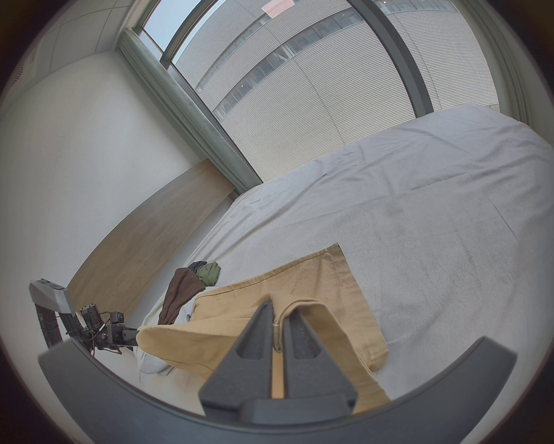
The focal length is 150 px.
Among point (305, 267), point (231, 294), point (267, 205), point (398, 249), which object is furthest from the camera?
point (267, 205)

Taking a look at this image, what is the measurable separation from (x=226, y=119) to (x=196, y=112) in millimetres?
262

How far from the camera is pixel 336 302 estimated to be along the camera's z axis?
0.715 ft

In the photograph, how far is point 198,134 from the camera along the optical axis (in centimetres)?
106.2

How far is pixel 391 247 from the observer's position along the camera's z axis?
0.230 m

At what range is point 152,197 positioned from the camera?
2.767 feet

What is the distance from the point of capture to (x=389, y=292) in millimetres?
178

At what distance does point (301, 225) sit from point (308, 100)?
36.19 inches

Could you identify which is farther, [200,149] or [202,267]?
[200,149]

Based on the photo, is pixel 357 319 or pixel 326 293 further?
pixel 326 293

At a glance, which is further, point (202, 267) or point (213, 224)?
point (213, 224)

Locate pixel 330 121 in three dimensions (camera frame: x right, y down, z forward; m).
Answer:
(0.364, -0.678, 0.856)

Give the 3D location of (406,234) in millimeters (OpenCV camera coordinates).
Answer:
(243, 22, 223)

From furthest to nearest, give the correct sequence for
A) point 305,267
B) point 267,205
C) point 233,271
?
point 267,205 → point 233,271 → point 305,267

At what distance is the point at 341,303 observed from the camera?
0.212 meters

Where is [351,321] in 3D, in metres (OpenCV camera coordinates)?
(0.110, 0.145, 0.181)

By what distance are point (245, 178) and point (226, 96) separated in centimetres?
72.1

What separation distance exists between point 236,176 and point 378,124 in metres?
1.173

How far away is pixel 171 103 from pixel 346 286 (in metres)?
1.654

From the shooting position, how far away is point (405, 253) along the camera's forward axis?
0.664ft

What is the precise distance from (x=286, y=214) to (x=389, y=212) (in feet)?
1.164

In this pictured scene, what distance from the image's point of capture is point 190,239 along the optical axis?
1009mm

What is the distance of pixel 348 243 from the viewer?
0.987 ft
